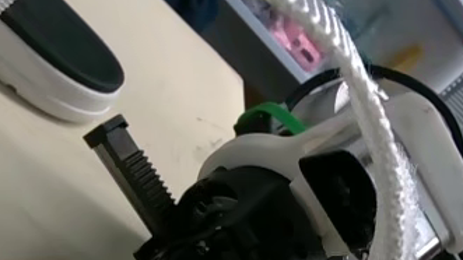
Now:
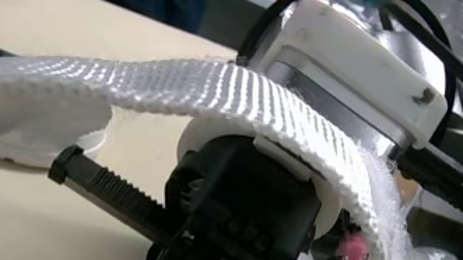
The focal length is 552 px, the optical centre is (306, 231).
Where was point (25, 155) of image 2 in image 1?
[31, 92]
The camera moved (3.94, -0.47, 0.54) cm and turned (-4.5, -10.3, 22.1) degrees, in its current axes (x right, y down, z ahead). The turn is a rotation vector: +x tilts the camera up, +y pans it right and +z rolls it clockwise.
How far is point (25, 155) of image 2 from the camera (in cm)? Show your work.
Match in image 1: (31, 92)
Lens distortion: small
Corrected for the turn = (31, 92) rotated by (4.5, 10.3, -22.1) degrees = (104, 148)
Parallax in x = 104 - 25 = 79 px
Pixels from centre = 104 - 306 = -202 px
Depth = (focal length * move right - pixels from centre * move ahead) / parallax = (552 * 3.94 - (-202) * 0.54) / 79 = (2174.88 - (-109.08)) / 79 = 2283.96 / 79 = 28.9 cm
